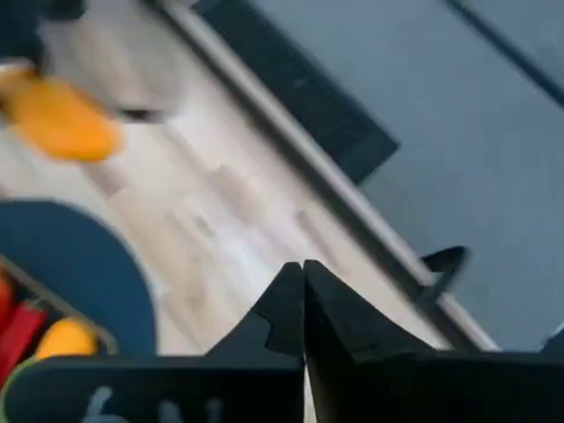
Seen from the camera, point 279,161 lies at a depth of 0.535 metres.
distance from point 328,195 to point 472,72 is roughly 1.523 metres
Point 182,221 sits 0.497 metres from the camera.
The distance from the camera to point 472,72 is 1.694 metres.
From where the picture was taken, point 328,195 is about 0.518 metres away.
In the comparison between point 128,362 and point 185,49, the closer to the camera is point 128,362.
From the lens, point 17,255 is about 0.459 metres away.
